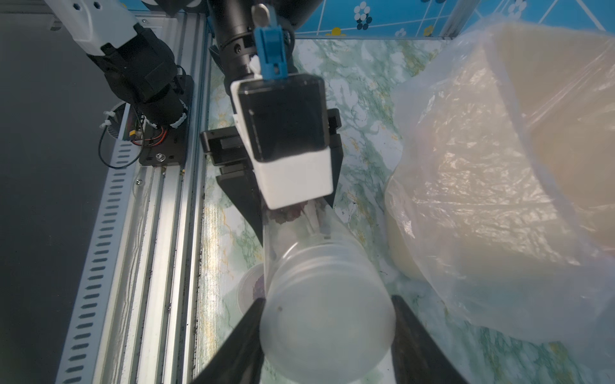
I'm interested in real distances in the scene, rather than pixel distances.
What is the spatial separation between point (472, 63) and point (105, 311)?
19.17 inches

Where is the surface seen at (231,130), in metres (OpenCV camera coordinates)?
(-0.062, -0.039, 0.152)

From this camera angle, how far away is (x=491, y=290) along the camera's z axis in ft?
0.448

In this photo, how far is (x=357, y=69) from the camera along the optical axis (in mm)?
538

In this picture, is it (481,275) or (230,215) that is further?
(230,215)

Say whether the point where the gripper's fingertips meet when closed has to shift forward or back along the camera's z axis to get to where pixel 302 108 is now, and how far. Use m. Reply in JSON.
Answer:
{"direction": "back", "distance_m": 0.018}

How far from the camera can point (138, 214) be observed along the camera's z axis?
0.331 metres

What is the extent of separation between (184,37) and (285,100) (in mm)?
602

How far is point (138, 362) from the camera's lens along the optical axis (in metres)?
0.269

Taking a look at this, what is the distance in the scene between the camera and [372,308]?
0.079m

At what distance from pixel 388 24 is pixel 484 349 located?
745mm

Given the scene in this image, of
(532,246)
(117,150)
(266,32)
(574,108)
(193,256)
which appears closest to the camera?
(266,32)

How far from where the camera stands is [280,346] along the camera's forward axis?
0.078m

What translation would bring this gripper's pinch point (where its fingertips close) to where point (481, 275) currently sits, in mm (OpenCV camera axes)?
(103, 2, 43)

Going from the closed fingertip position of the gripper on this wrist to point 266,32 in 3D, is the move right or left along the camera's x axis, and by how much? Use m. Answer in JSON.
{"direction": "left", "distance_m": 0.020}

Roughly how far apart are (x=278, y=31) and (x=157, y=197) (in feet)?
1.212

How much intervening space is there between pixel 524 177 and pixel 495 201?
0.78 inches

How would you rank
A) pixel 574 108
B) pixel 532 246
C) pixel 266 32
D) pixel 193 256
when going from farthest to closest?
pixel 193 256
pixel 574 108
pixel 532 246
pixel 266 32

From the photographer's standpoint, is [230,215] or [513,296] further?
[230,215]

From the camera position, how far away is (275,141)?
0.079 metres

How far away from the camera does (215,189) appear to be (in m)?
0.367

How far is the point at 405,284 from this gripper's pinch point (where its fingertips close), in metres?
0.311

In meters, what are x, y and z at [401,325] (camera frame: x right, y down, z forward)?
(0.029, 0.046, 0.076)

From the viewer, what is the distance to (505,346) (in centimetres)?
34.2

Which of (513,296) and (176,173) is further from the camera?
(176,173)

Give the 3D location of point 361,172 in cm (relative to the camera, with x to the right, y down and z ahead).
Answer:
(8.3, -3.0, 42.4)

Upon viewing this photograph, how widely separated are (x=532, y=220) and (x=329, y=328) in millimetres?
129
